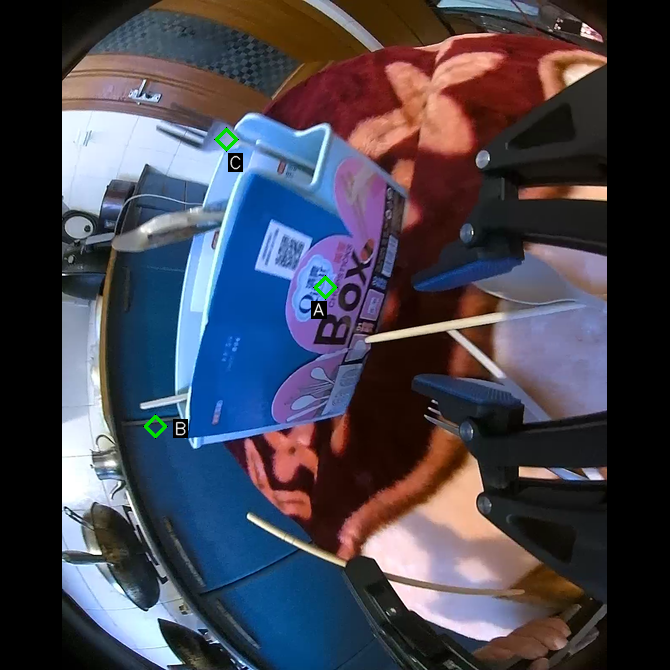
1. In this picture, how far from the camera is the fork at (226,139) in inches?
4.3 inches
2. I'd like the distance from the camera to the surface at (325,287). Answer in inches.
4.8 inches
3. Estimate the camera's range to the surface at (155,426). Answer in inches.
15.5 inches
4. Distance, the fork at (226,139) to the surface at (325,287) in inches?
4.6 inches
